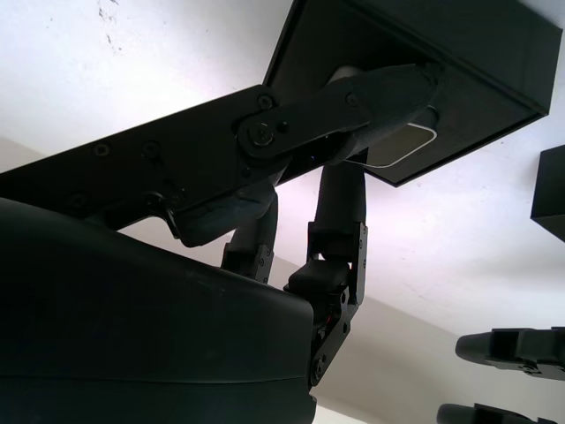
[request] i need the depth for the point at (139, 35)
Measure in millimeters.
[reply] I'd say 203 mm.
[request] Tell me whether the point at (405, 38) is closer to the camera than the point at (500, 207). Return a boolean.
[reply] True
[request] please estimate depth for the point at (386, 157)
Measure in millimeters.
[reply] About 160 mm.
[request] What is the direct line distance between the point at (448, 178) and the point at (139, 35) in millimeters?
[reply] Straight line: 209 mm.
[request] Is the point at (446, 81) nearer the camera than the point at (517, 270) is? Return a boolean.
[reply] True
